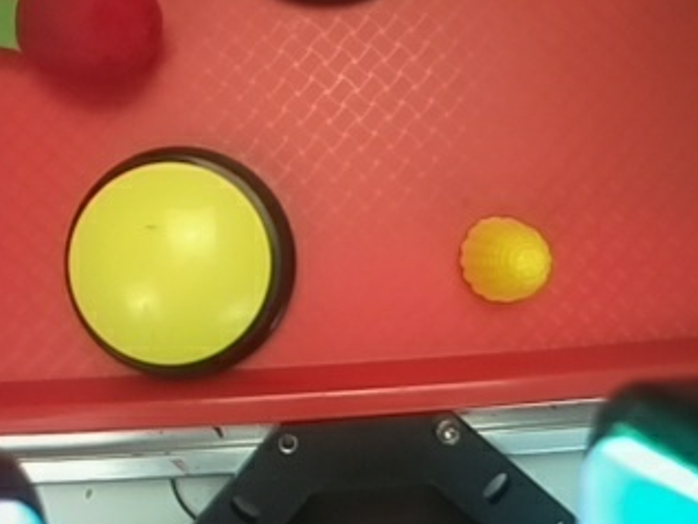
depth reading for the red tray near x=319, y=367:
0.276 metres
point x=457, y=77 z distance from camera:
0.281 metres
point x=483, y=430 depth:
0.278 metres
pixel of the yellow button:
x=174, y=264
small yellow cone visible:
yes
